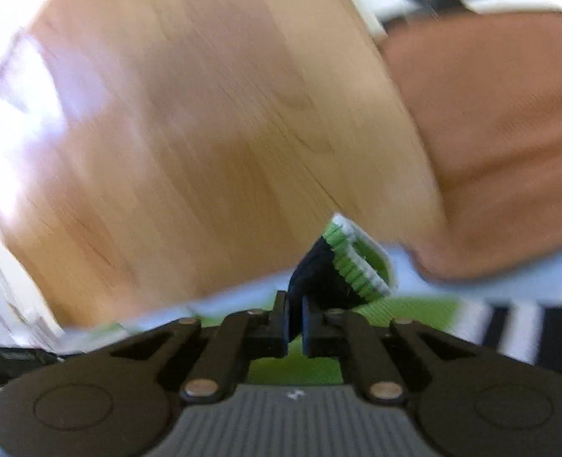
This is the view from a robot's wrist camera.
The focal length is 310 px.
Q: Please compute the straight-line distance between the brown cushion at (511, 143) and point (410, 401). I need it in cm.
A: 29.5 centimetres.
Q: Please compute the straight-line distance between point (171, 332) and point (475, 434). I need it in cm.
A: 7.8 centimetres.
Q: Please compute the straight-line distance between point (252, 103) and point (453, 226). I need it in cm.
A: 22.7 centimetres.
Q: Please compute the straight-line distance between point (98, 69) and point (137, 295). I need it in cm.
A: 30.2 centimetres.
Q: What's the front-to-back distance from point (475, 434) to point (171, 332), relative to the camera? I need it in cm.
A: 4.3 centimetres.
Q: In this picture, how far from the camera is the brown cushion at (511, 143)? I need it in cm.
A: 23.8 centimetres.
